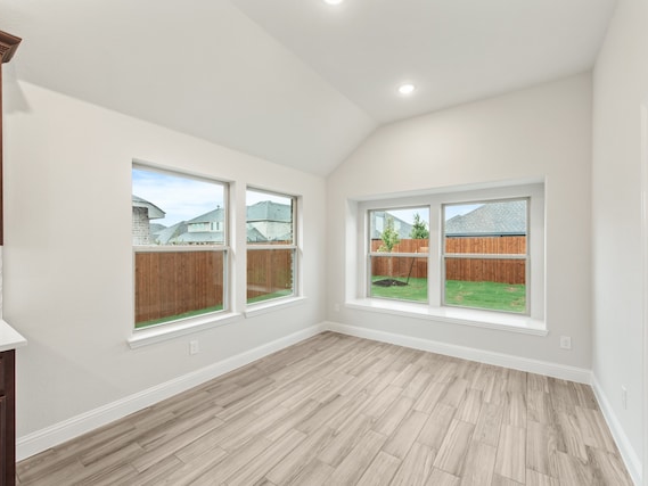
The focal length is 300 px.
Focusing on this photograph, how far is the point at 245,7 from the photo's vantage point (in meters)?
2.12

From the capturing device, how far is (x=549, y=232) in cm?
313

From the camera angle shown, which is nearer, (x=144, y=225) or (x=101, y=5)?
(x=101, y=5)

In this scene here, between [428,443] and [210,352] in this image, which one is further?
[210,352]

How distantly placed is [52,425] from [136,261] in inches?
48.4

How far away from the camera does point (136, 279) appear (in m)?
2.60

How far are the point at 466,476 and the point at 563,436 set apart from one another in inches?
36.3

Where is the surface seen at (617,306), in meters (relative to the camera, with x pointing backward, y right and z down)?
(-2.11, 2.01, 0.44)

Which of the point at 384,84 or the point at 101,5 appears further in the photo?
the point at 384,84

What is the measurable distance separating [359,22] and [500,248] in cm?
301

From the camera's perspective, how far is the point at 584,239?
2.97m

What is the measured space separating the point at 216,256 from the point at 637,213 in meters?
3.33

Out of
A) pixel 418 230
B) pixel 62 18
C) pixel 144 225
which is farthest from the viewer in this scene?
pixel 418 230

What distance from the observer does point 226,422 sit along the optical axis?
90.8 inches

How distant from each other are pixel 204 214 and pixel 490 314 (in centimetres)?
358

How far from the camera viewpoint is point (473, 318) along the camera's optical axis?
3.65 m

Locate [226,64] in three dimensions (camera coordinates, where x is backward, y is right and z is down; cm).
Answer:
(-244, -79, -144)

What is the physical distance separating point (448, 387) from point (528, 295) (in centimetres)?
164

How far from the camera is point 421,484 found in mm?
1748

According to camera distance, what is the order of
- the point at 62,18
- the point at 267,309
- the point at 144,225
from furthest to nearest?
the point at 267,309
the point at 144,225
the point at 62,18

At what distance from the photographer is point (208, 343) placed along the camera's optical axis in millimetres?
3022

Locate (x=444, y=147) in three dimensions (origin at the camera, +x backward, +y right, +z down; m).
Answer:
(-3.67, 1.44, -1.15)

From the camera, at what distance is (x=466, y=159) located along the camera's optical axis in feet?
11.6
